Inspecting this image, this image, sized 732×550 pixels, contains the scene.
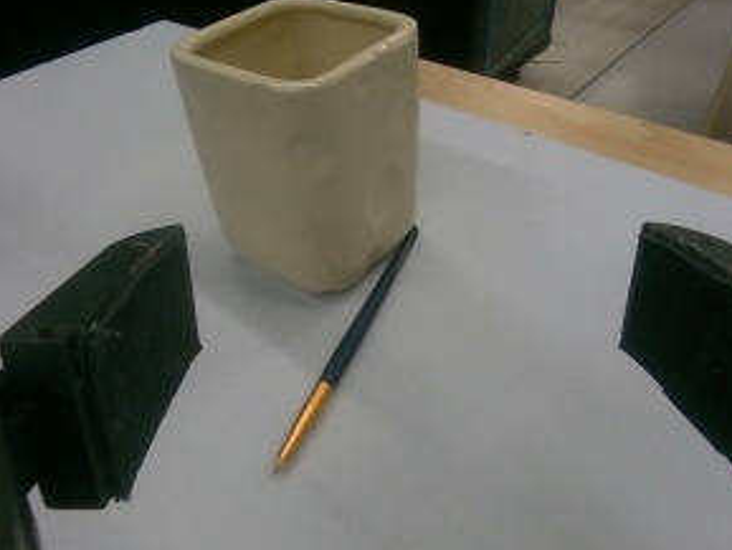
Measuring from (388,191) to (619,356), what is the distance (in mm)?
122

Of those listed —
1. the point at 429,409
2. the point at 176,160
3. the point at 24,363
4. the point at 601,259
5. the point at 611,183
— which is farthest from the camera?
the point at 176,160

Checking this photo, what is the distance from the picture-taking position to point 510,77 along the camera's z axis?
6.528 ft

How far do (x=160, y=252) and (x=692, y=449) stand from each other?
20.1cm

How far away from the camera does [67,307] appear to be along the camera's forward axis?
7.3 centimetres

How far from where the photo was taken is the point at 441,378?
22.9 cm

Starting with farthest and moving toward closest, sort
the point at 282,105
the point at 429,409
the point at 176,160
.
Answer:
the point at 176,160
the point at 429,409
the point at 282,105

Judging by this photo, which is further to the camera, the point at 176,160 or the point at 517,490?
the point at 176,160

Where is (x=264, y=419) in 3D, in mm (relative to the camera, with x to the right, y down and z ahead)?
(-40, 57, 219)

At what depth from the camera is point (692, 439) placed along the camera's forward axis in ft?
0.666

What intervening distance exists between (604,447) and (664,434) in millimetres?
24

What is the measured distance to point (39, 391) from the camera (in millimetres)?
67

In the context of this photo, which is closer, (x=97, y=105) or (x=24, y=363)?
(x=24, y=363)

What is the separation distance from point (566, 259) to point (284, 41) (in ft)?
0.572

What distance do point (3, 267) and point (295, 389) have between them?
7.18 inches

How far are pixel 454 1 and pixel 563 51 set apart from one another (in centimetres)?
83.9

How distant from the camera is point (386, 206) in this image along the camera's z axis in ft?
0.822

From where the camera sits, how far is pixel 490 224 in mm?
301

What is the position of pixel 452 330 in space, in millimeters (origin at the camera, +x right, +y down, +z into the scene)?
(39, 25, 247)

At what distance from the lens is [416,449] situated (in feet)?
0.678

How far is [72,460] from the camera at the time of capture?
7.1 cm

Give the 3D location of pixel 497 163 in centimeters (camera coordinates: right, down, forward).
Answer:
(8.2, -7.0, 34.3)
